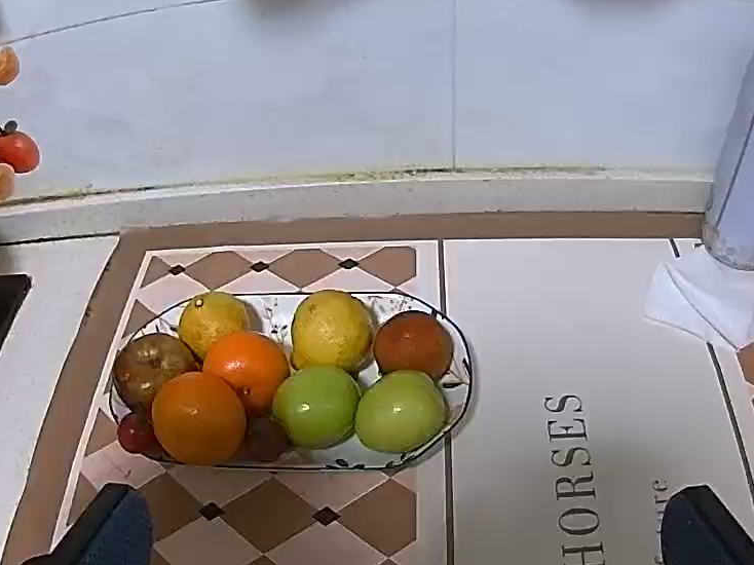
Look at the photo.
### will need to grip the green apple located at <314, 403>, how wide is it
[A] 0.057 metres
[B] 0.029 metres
A

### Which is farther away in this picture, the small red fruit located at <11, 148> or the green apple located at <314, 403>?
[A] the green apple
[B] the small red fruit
B

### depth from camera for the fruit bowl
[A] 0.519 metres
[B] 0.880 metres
A

